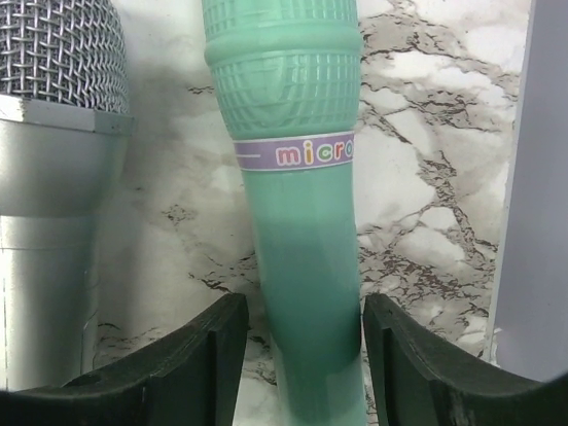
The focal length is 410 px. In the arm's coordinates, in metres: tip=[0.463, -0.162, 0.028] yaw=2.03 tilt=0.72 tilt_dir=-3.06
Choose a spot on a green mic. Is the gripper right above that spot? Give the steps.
Green mic: pixel (298, 205)
Spot straight below the gripper: (305, 302)
Offset right in the image ≈ -0.008 m
Offset up in the image ≈ 0.038 m
Image right, in the arm's axes = (cos(yaw), sin(yaw)) = (cos(2.03), sin(2.03)) = (-0.443, 0.896)
Image up, in the arm's axes = (-sin(yaw), cos(yaw)) = (-0.896, -0.443)
Move = offset right × image right + offset up × image up = -0.008 × (-0.443, 0.896) + 0.038 × (-0.896, -0.443) = (-0.031, -0.024) m
New position = tip + move = (0.463, -0.162) + (-0.031, -0.024) = (0.432, -0.186) m
Distance to move = √((-0.031)² + (-0.024)²) = 0.039 m
Lined up (within 0.02 m)? 0.039 ≥ 0.02, so no
